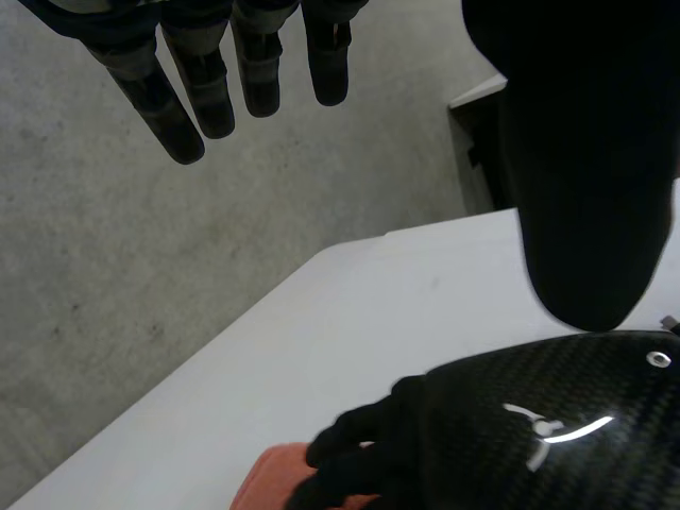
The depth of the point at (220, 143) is 75 cm.
